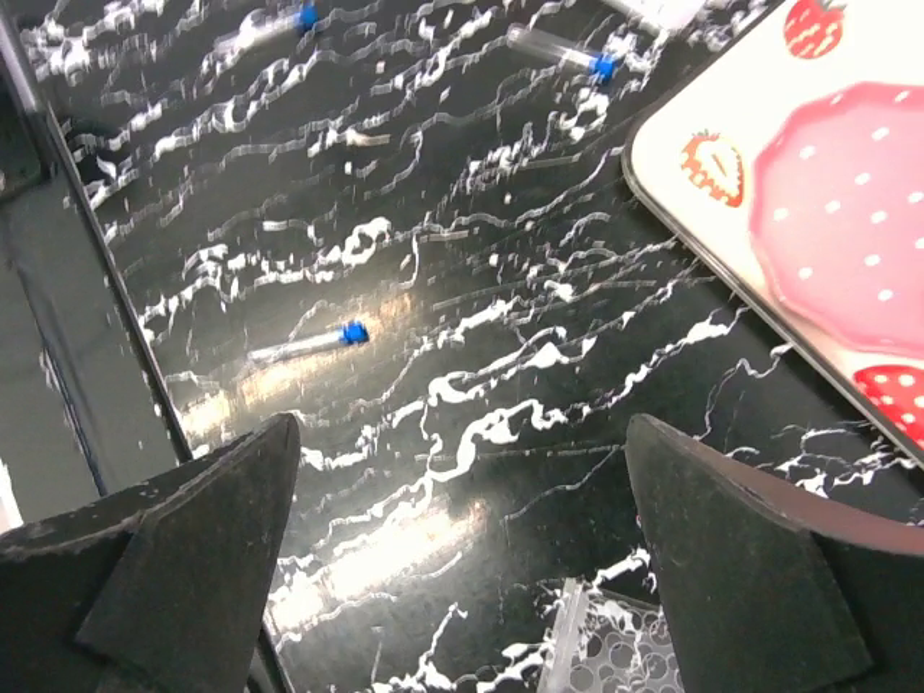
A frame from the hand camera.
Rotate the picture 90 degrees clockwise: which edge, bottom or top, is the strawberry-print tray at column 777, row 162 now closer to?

bottom

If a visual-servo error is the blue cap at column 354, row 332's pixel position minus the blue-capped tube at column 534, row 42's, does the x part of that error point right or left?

left

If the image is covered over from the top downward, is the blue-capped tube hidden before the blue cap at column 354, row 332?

yes

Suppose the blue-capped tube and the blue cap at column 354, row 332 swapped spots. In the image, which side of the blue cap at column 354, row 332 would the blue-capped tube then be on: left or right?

left

